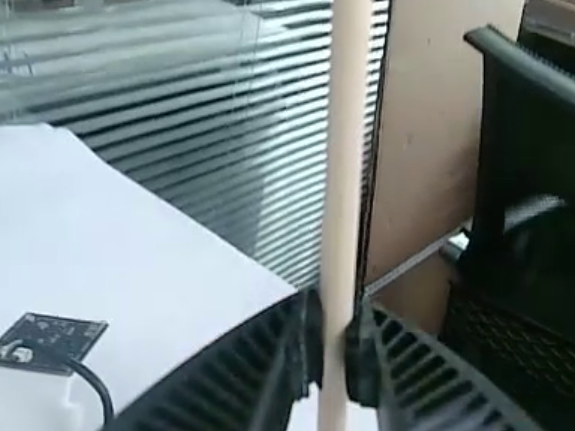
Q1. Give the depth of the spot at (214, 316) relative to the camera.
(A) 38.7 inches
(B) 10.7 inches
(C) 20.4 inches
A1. (C)

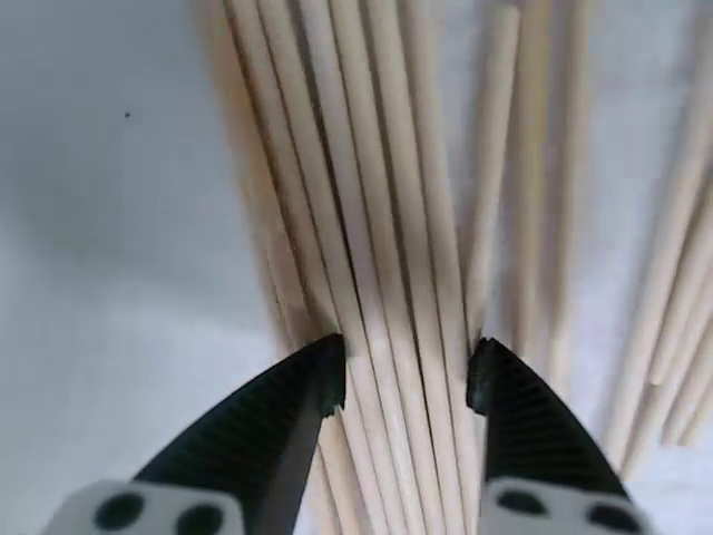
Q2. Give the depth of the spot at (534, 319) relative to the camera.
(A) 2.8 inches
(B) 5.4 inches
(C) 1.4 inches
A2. (B)

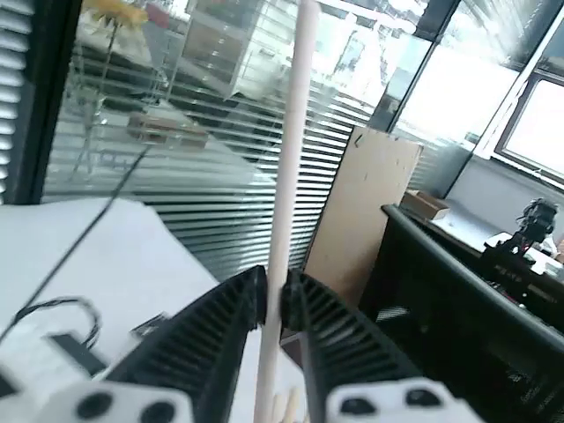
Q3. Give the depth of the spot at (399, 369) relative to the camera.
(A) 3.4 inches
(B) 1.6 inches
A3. (A)

